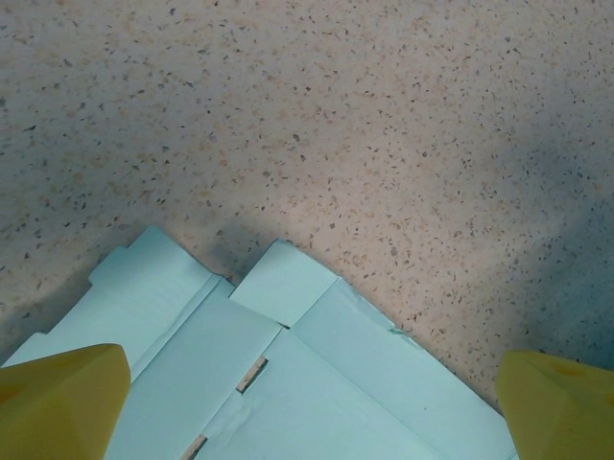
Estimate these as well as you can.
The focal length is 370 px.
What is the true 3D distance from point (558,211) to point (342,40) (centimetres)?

18.0 cm

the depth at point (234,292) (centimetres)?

16.1 cm

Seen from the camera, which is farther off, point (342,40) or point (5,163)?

point (342,40)

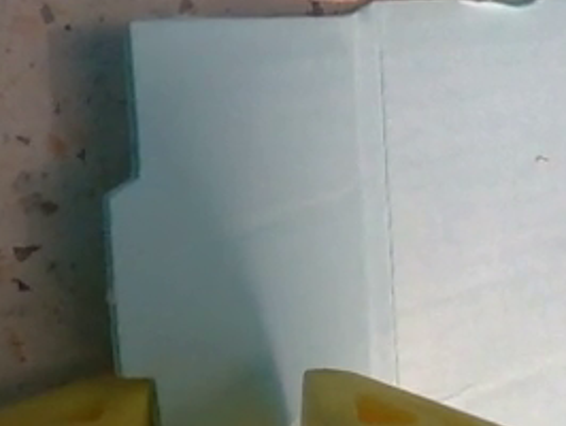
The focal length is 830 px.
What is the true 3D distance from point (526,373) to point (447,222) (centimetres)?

3.1 cm

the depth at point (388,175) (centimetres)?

11.1 cm

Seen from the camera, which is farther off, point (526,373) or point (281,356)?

point (526,373)

